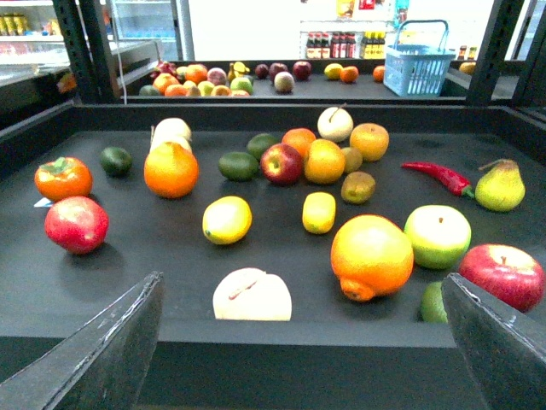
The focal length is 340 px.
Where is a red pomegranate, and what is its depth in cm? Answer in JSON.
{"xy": [75, 224], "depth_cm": 46.3}
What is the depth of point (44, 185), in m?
0.59
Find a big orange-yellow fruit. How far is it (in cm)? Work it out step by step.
Location: (372, 254)
Edges: (360, 215), (383, 295)
Size in the image = sqrt((383 - 360)^2 + (295 - 215)^2) = 83 px
Actual size: about 9.7 cm
Distance from the camera = focal length * actual size / size in the image = 340 * 9.7 / 83 = 39.7 cm
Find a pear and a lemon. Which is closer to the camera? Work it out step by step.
Pear: pixel (500, 185), depth: about 57.0 cm
Lemon: pixel (226, 219), depth: about 49.3 cm
Compare the depths: 49.3 < 57.0
Closer to the camera: lemon
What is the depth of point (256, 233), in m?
0.55
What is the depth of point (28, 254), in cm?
49.5
